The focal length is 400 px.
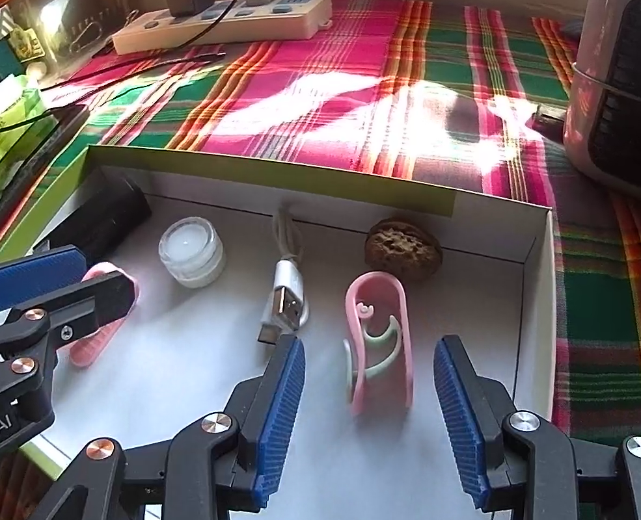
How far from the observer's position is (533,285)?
0.441 feet

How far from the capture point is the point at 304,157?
21.7 centimetres

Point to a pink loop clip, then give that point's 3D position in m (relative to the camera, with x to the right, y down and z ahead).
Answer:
(379, 340), at (0.019, 0.027, 0.133)

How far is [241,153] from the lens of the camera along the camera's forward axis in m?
0.225

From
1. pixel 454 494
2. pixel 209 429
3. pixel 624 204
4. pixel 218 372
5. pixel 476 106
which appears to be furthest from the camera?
pixel 476 106

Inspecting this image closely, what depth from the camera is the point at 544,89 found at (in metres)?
0.245

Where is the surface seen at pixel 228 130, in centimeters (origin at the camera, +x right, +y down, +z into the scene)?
(-6.0, -8.1, 24.2)

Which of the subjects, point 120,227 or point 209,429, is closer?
point 209,429

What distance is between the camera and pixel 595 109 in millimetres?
148

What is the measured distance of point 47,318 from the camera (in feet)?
0.341

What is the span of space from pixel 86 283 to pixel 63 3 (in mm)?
502

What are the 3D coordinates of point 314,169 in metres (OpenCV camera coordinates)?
(-0.003, -0.036, 0.158)

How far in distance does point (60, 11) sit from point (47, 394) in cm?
54.4

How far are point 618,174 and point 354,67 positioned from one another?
0.204 metres

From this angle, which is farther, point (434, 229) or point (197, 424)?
point (434, 229)

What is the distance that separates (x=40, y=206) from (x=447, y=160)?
0.224m

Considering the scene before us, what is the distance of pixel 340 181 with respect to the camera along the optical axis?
15.7 centimetres

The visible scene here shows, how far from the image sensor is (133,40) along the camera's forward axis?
37.2 cm
